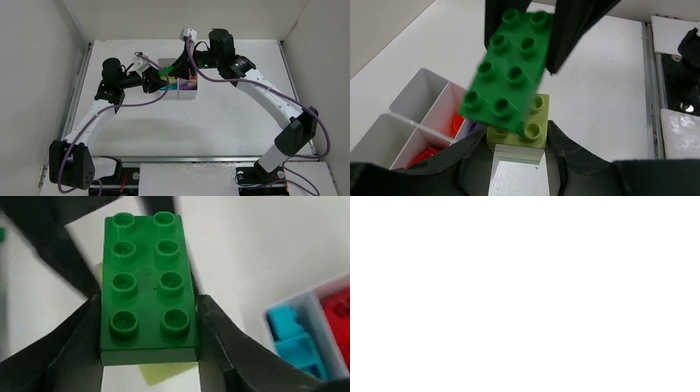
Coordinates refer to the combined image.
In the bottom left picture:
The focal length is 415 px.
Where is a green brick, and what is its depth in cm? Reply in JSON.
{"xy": [149, 286], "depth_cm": 14.3}
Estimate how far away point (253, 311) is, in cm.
46.5
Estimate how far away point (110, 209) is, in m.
0.561
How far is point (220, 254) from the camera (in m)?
0.503
